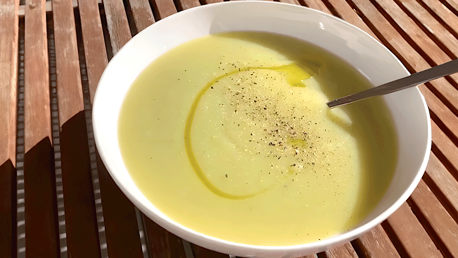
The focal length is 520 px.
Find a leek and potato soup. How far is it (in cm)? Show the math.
Location: (255, 140)
Opposite edges: (120, 112), (393, 167)
Size in the image = √((393 − 120)² + (167 − 112)²) = 278 px
True size ≈ 15.2 cm
Depth = focal length × true size ÷ size in the image = 520 × 15.2 ÷ 278 = 28.4 cm
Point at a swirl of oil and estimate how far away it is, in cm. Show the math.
Location: (189, 135)
Opposite edges: (204, 185), (232, 71)
Size in the image = √((232 − 204)² + (185 − 71)²) = 117 px
True size ≈ 6.1 cm
Depth = focal length × true size ÷ size in the image = 520 × 6.1 ÷ 117 = 27.1 cm
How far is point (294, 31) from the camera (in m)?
0.342
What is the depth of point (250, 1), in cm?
32.6
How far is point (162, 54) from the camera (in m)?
0.321
